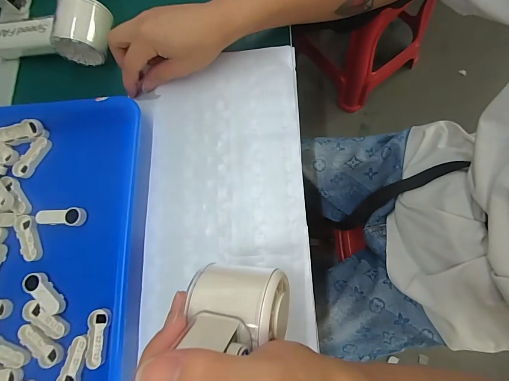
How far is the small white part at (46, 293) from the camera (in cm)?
30.1
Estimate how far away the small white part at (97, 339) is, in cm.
28.6
